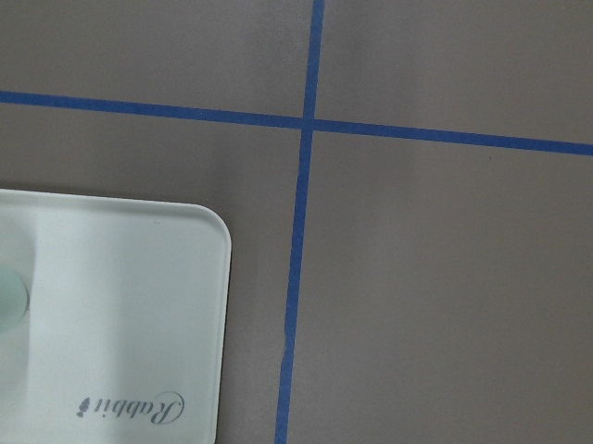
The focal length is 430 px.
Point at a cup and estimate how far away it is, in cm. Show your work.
Location: (9, 301)
Edges: (14, 271), (14, 327)
Size in pixels = 327 - 271 = 56 px
True size ≈ 4.7 cm
Distance = focal length · true size / size in pixels = 430 · 4.7 / 56 = 36.1 cm
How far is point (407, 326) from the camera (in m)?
0.372
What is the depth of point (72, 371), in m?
0.358
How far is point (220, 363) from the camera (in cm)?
36.0
